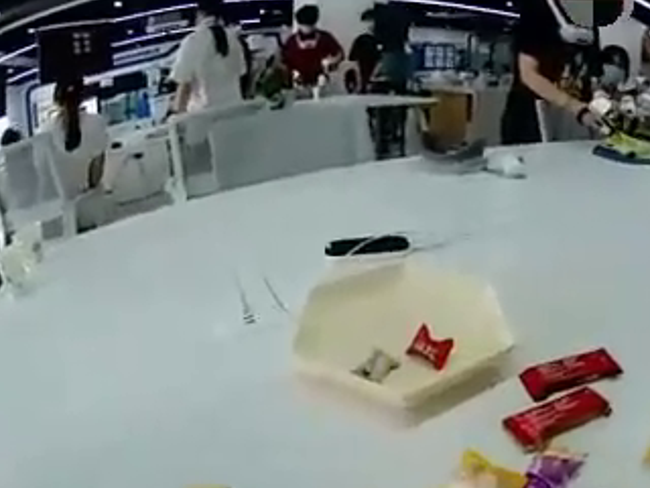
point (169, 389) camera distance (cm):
39.2
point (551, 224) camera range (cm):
65.8
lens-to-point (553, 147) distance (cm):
127.6
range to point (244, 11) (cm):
580.1
